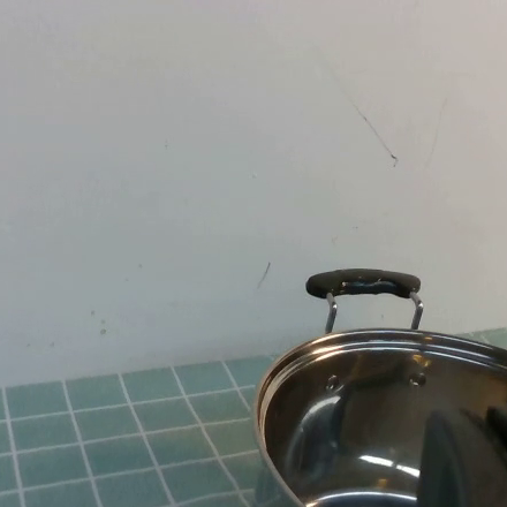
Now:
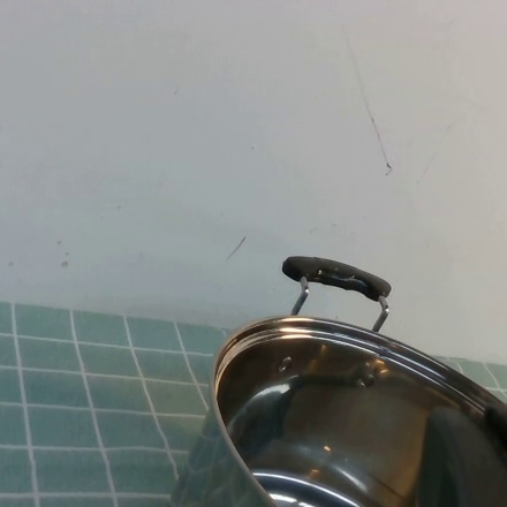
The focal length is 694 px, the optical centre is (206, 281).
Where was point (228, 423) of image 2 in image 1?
[286, 453]
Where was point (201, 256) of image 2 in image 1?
[231, 291]
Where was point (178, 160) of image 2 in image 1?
[184, 207]
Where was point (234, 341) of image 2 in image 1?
[271, 377]
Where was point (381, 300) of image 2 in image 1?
[413, 296]
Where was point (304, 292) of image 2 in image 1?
[332, 307]
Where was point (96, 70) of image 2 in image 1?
[84, 145]
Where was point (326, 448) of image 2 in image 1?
[392, 452]
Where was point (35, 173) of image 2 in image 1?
[52, 254]
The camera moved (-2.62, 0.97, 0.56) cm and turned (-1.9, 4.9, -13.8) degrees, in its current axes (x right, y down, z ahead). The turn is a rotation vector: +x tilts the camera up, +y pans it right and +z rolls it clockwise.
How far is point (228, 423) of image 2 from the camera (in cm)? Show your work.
In image 1: (286, 453)
Lens distortion: small
Corrected for the turn = (286, 453) rotated by (1.9, -4.9, 13.8) degrees = (186, 435)
Parallax in x = 186 - 228 = -42 px
Pixels from centre = 186 - 206 = -20 px
Depth = (focal length * move right - pixels from centre * move ahead) / parallax = (694 * (-2.62) - (-20) * 0.56) / (-42) = (-1818.28 - (-11.2)) / (-42) = -1807.08 / (-42) = 43.0 cm
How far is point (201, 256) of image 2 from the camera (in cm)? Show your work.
In image 1: (231, 291)
Lens distortion: small
Corrected for the turn = (231, 291) rotated by (1.9, -4.9, 13.8) degrees = (172, 267)
Parallax in x = 172 - 201 = -29 px
Pixels from centre = 172 - 206 = -34 px
Depth = (focal length * move right - pixels from centre * move ahead) / parallax = (694 * (-2.62) - (-34) * 0.56) / (-29) = (-1818.28 - (-19.04)) / (-29) = -1799.24 / (-29) = 62.0 cm
